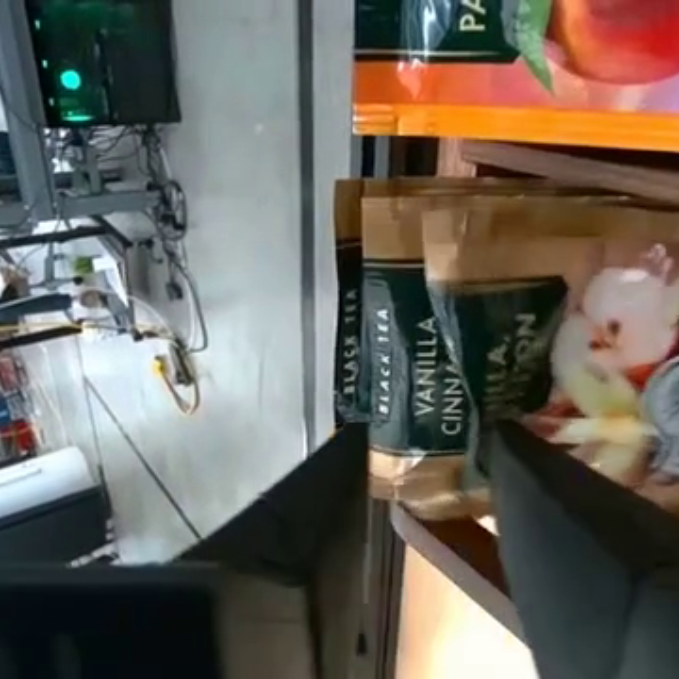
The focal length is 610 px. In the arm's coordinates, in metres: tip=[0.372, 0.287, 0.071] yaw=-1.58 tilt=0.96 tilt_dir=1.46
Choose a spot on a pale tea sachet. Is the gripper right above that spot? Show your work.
Pale tea sachet: pixel (572, 385)
Where the gripper would land: (453, 445)
Error right in the picture ≈ 0.012 m
Error up in the picture ≈ 0.011 m
Picture right, in the arm's axes = (cos(yaw), sin(yaw)) = (cos(-1.58), sin(-1.58)) = (-0.009, -1.000)
Picture up, in the arm's axes = (-sin(yaw), cos(yaw)) = (1.000, -0.009)
Move = error right × picture right + error up × picture up = 0.012 × (-0.009, -1.000) + 0.011 × (1.000, -0.009) = (0.011, -0.012) m
Goal = tip + move = (0.372, 0.287) + (0.011, -0.012) = (0.383, 0.275) m
Length of the move = √(0.011² + (-0.012)²) = 0.016 m
Lined up (within 0.02 m)? 0.016 < 0.02, so yes
